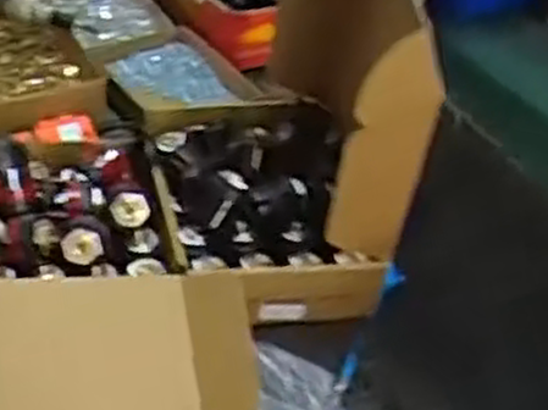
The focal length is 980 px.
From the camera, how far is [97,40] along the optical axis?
1.23 metres

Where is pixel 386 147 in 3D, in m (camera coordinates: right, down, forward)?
(0.089, -0.046, 0.797)

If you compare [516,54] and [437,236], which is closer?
[437,236]

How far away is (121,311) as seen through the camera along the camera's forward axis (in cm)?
82.8

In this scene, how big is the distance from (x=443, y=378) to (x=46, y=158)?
465 mm

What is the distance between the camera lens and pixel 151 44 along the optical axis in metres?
1.25

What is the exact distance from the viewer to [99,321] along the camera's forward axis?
82.3cm

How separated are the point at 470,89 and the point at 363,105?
0.70m

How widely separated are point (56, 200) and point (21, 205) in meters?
0.03

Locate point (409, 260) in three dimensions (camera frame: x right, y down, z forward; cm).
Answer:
(13.5, 5.6, 99.7)

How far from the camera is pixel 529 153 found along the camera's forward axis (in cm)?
128.2

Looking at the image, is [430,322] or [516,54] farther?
[516,54]

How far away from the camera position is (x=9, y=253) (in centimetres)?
82.8

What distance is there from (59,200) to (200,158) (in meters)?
0.15

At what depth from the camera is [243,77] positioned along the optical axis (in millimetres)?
1204

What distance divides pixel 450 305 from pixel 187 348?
29.3cm

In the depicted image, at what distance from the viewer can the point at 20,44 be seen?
1.24 meters

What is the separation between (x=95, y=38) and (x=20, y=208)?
39.5cm

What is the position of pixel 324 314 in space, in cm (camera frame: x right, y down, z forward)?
(4.5, 10.0, 90.1)

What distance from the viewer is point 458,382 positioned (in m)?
0.92
